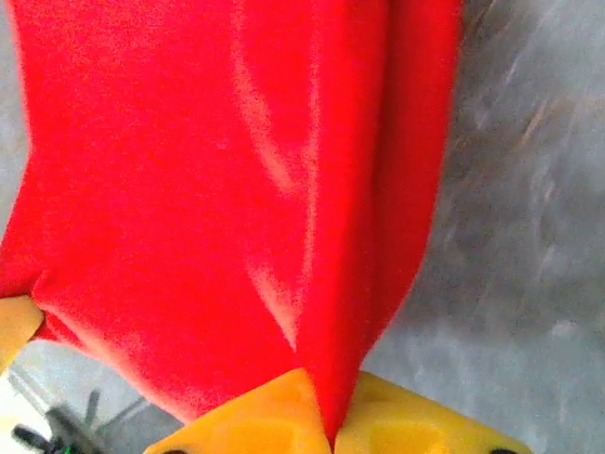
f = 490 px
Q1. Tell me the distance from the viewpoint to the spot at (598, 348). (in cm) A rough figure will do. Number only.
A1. 9

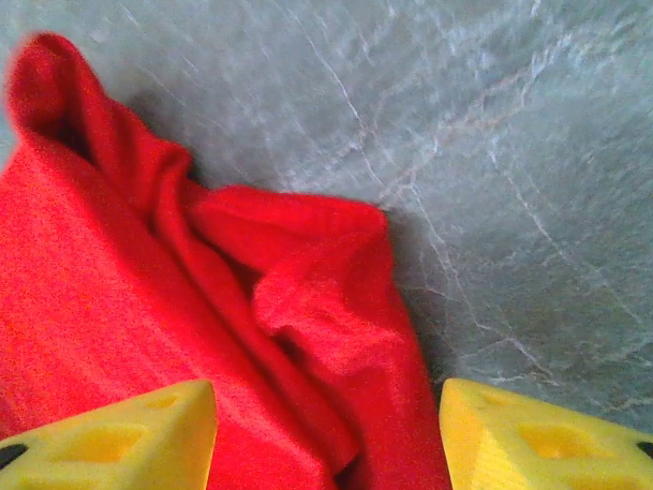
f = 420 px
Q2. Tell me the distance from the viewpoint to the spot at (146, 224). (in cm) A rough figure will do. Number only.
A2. 14

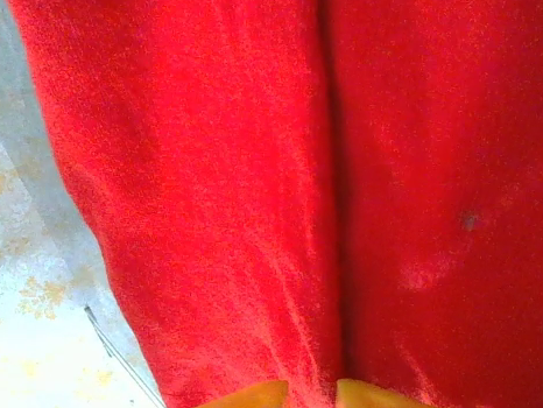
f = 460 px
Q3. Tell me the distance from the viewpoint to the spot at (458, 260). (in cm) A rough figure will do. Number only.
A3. 6

